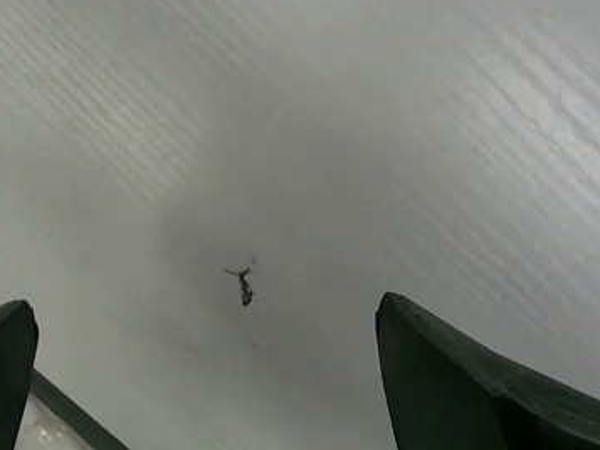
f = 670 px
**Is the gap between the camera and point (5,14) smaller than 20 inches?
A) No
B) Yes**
B) Yes

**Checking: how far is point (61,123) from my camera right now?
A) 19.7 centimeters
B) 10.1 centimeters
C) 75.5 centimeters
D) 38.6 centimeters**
A) 19.7 centimeters

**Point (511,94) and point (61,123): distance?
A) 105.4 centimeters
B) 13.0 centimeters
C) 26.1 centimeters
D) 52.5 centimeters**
B) 13.0 centimeters

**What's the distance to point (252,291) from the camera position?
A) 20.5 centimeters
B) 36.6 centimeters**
A) 20.5 centimeters

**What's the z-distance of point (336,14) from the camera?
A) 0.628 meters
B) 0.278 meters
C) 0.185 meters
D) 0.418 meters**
C) 0.185 meters

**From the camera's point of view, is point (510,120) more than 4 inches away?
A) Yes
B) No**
A) Yes

